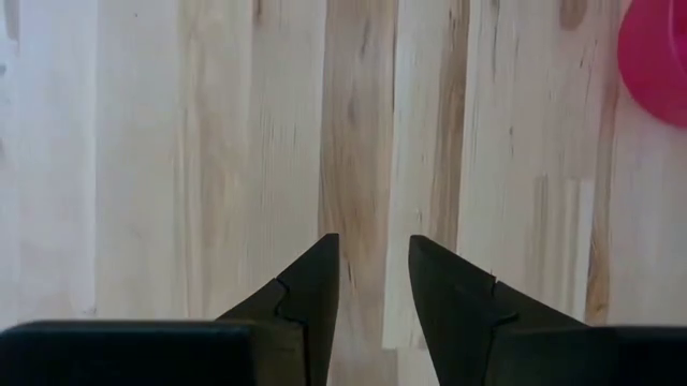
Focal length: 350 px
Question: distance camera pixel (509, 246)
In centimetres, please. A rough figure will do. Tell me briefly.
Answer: Its depth is about 22 cm.

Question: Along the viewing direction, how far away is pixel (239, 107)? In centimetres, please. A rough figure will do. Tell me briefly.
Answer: Its depth is about 21 cm.

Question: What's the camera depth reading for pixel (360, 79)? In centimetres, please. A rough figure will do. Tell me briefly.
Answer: I'd say 21 cm.

